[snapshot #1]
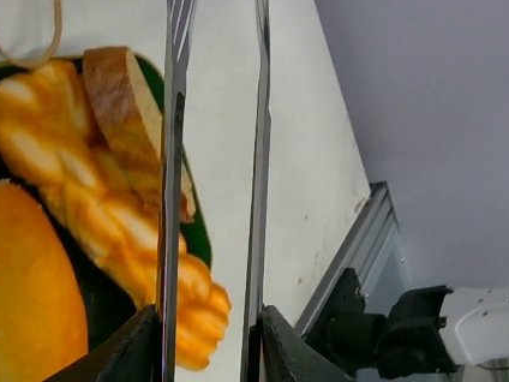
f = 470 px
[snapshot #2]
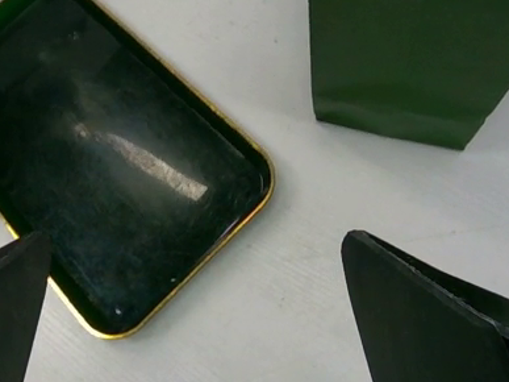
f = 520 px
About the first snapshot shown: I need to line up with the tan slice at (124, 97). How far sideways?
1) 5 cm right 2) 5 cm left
2
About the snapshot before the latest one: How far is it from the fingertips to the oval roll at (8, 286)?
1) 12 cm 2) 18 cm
1
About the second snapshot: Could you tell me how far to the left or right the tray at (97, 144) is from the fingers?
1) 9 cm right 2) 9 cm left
2
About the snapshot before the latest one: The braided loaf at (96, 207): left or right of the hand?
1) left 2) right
1
